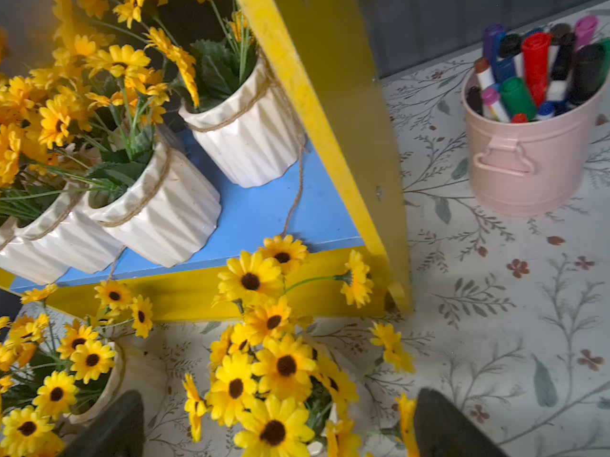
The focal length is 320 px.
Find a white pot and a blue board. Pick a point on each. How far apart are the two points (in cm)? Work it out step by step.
White pot: pixel (248, 133), depth ≈ 25.7 cm
Blue board: pixel (255, 209), depth ≈ 29.1 cm
Difference in the image plane ≈ 5.5 cm
Depth difference = 29.1 - 25.7 = 3.4 cm
Total distance = √(difference in the image plane² + depth difference²) = √(5.5² + 3.4²) = 6.5 cm
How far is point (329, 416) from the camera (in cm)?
20.0
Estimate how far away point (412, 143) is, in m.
0.43
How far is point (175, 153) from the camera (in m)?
0.28
